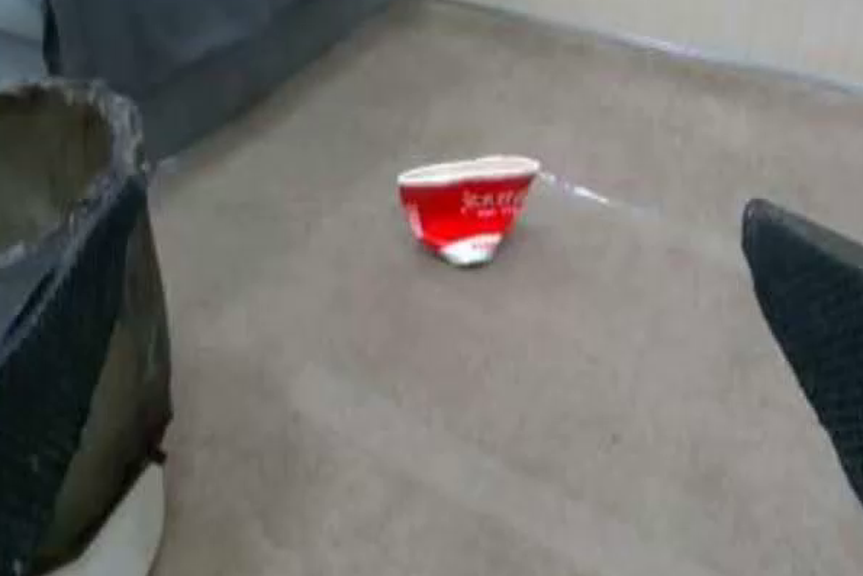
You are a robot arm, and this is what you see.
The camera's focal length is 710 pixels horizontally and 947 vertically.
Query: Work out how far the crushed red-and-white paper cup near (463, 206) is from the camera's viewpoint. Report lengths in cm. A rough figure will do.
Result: 82
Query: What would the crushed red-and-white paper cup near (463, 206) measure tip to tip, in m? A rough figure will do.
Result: 0.14
